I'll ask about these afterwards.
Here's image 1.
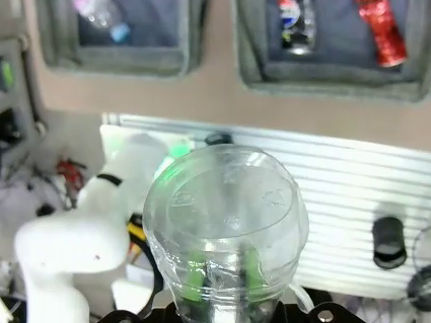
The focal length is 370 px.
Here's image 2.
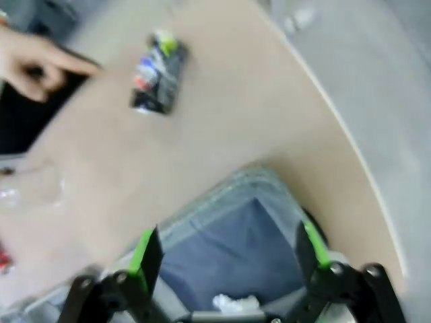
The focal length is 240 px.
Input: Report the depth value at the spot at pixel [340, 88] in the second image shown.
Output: 1.013 metres
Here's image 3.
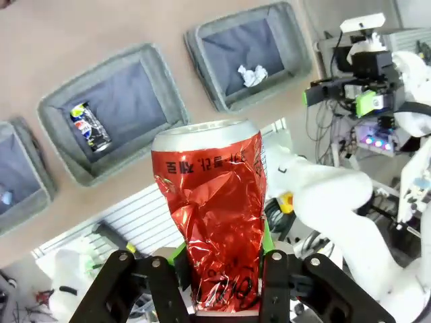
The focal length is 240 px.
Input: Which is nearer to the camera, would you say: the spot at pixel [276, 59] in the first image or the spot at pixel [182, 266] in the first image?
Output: the spot at pixel [182, 266] in the first image
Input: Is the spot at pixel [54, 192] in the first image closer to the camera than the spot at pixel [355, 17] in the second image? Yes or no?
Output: no
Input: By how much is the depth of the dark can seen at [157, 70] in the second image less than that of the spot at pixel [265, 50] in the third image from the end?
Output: 0.260 metres
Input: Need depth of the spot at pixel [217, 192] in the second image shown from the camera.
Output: 0.326 metres
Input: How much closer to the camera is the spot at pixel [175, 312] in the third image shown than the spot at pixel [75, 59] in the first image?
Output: 0.584 metres
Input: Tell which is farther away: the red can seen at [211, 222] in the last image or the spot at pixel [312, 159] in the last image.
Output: the spot at pixel [312, 159] in the last image
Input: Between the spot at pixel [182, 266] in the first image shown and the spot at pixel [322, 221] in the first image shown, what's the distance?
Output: 0.828 metres
